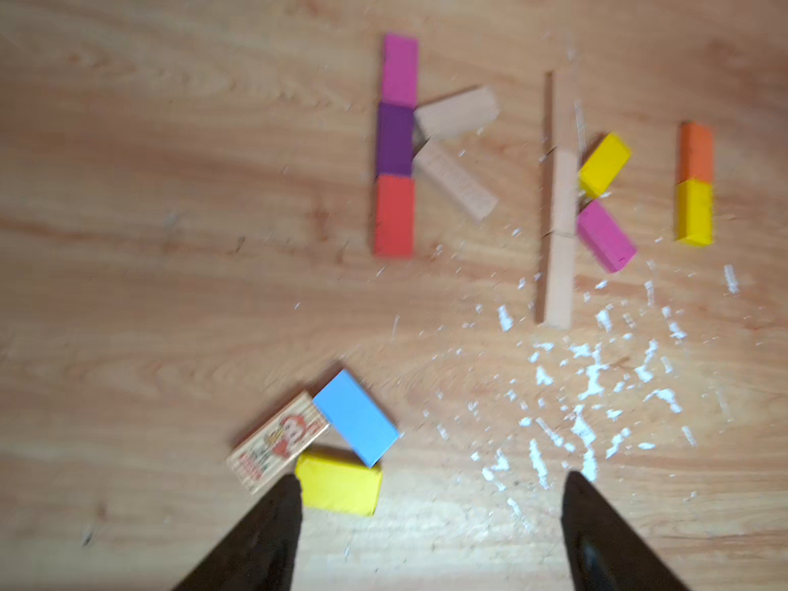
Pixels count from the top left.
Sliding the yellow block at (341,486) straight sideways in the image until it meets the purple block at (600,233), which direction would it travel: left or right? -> Right.
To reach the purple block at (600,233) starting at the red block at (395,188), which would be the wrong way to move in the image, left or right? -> Left.
